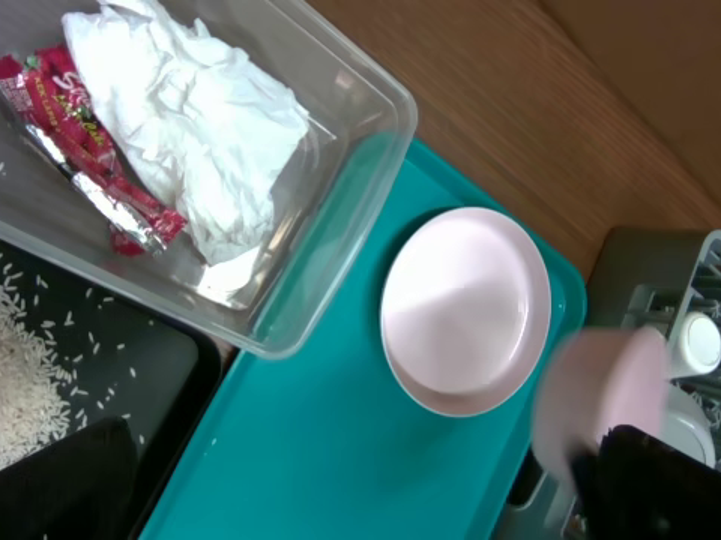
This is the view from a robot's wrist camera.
**I need to know: is the surface at (293, 444) nearer the camera than the surface at (706, 80) is?
Options: Yes | No**
Yes

**Along the viewing direction, how far away is the surface at (428, 381)?
Options: 92.0 cm | 43.4 cm**
43.4 cm

**Which is farther out, the surface at (379, 341) or the surface at (158, 362)?
Options: the surface at (379, 341) | the surface at (158, 362)**
the surface at (379, 341)

**Which one is deeper in the image, the surface at (440, 324) or the surface at (39, 26)?
Options: the surface at (440, 324) | the surface at (39, 26)**
the surface at (440, 324)

**Estimate the true distance between the surface at (428, 381) and the surface at (39, 26).
Options: 38.5 cm | 72.6 cm**
38.5 cm

